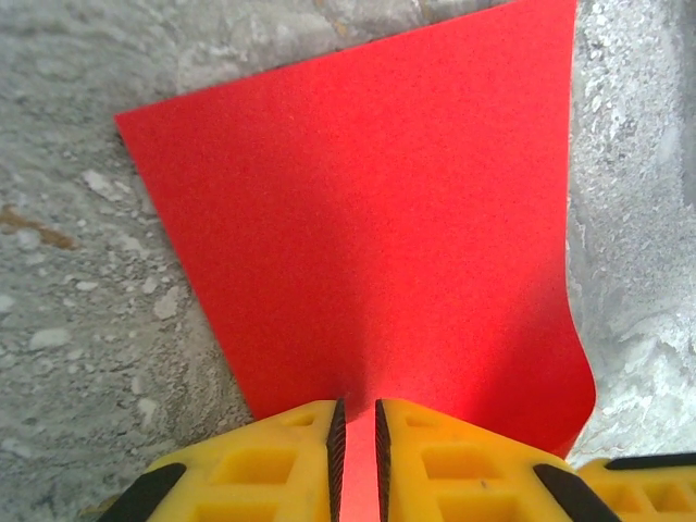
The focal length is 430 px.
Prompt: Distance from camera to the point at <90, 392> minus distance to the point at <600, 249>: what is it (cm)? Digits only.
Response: -7.0

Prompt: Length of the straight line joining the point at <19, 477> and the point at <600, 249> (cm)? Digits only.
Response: 15.0

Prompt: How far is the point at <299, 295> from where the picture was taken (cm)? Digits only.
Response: 7.8

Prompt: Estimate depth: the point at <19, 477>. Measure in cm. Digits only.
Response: 6.2

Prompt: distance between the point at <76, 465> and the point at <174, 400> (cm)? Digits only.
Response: 1.7

